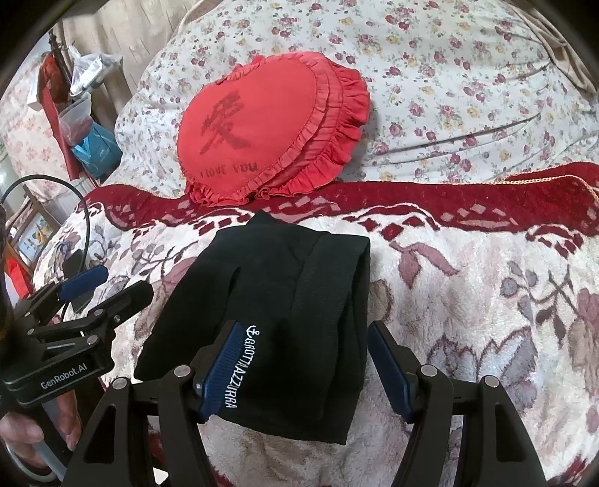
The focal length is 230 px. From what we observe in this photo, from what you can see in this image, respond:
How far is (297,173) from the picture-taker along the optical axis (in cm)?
37.0

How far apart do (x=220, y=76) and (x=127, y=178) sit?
17.49 inches

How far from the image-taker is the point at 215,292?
0.188 meters

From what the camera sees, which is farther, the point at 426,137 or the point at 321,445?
the point at 426,137

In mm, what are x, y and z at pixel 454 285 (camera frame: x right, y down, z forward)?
(150, 19, 189)

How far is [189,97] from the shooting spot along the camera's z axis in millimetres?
479

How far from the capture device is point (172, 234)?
36.7 centimetres

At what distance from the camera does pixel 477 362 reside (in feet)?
0.447

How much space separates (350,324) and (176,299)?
6.25 inches

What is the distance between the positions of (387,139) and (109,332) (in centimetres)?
46.5

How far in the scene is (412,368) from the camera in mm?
75

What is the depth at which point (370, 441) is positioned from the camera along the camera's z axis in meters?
0.129

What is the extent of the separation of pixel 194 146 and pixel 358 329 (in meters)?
0.444

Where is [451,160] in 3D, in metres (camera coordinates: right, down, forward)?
(0.282, -0.198, 0.333)

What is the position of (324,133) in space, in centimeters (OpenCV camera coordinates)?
(3.7, -21.0, 32.3)

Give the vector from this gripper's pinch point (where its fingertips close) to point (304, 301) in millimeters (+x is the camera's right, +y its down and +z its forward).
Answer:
(1, -12, 28)

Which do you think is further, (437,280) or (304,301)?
(437,280)

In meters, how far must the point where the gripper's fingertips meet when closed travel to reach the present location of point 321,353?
0.025

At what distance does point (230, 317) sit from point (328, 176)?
284 millimetres

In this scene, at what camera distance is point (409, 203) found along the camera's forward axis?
0.907 feet

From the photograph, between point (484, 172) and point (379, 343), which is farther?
point (484, 172)

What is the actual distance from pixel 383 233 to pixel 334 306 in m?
0.145

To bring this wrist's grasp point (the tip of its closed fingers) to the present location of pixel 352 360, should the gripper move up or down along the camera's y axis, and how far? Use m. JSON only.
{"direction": "down", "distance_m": 0.029}

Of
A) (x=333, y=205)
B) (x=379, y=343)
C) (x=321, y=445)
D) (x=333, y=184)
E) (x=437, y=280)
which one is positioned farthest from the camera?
(x=333, y=184)

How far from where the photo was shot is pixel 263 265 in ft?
0.599

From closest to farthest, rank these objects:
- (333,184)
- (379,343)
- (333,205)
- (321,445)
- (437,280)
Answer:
(379,343)
(321,445)
(437,280)
(333,205)
(333,184)

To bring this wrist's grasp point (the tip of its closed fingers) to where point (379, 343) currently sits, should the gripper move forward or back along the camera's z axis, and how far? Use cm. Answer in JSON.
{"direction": "back", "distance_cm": 3.3}
